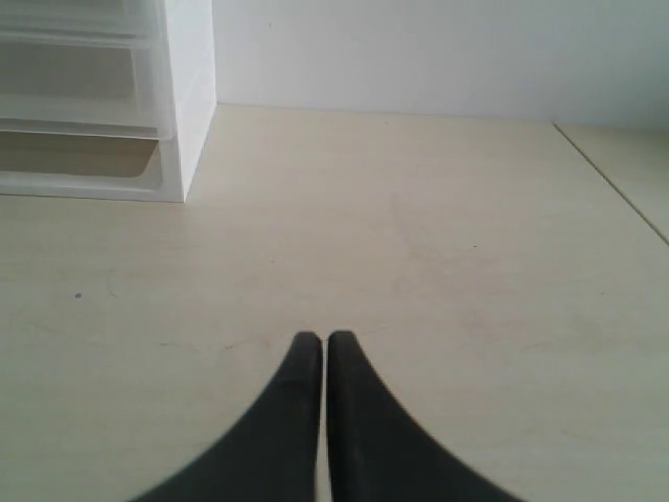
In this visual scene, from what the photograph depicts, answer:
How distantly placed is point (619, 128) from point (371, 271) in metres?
0.491

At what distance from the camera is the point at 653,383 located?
0.333 metres

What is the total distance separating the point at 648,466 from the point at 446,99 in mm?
480

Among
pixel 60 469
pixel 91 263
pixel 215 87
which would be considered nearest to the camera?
pixel 60 469

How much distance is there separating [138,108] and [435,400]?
31.1 centimetres

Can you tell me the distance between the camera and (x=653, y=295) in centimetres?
40.8

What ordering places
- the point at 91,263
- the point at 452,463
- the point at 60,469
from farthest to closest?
the point at 91,263, the point at 60,469, the point at 452,463

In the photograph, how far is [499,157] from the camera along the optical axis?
0.590 m

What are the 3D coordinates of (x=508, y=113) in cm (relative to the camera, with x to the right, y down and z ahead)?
(23.0, -15.2, 67.7)

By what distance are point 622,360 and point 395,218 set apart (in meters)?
0.205

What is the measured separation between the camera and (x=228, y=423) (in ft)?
0.923

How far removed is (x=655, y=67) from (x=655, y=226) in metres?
0.267

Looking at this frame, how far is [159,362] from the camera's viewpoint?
1.017 ft

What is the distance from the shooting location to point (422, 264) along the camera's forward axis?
16.23 inches

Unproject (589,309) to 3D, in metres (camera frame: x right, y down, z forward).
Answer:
(0.191, 0.059, 0.387)

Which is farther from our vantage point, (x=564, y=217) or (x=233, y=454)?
(x=564, y=217)

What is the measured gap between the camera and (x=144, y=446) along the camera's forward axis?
0.266 m

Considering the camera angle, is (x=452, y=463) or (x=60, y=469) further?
(x=60, y=469)

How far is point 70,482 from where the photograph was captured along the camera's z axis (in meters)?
0.247

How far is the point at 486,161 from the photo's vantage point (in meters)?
0.579

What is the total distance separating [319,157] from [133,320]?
0.917ft

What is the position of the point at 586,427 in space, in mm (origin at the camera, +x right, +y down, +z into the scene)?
(147, 114, 301)
